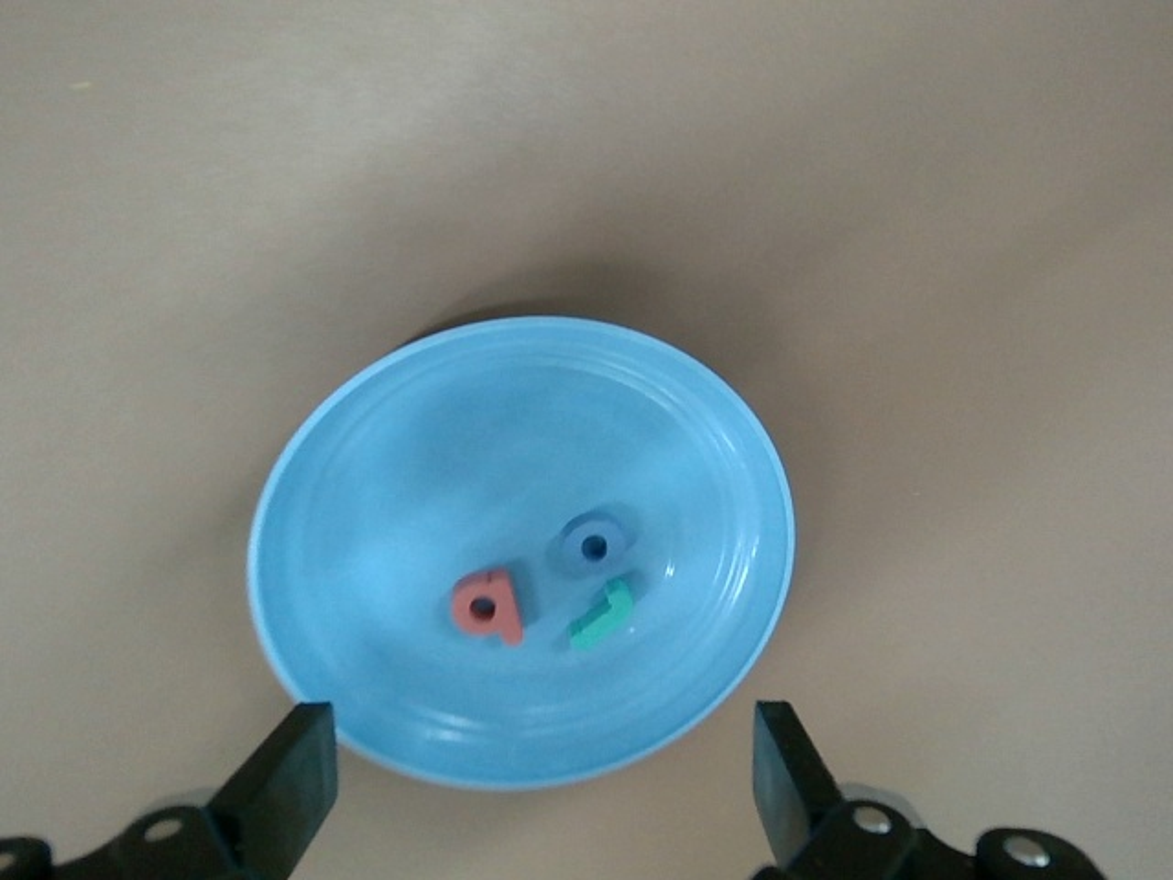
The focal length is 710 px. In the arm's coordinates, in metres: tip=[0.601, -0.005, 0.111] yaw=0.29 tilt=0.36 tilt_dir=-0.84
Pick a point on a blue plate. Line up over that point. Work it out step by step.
Blue plate: at (563, 453)
Where the gripper would land: (516, 498)
Gap right in the picture ≈ 0.018 m
Gap up in the picture ≈ 0.017 m
Picture right, in the arm's axes = (cos(yaw), sin(yaw)) = (cos(0.29), sin(0.29)) = (0.958, 0.286)
Picture up, in the arm's axes = (-sin(yaw), cos(yaw)) = (-0.286, 0.958)
Move = gap right * picture right + gap up * picture up = 0.018 * (0.958, 0.286) + 0.017 * (-0.286, 0.958) = (0.012, 0.021) m
Goal = tip + move = (0.601, -0.005) + (0.012, 0.021) = (0.613, 0.016) m
Distance to move = sqrt(0.012^2 + 0.021^2) = 0.024 m
Lined up before moving (within 0.02 m)? 0.024 >= 0.02, so no
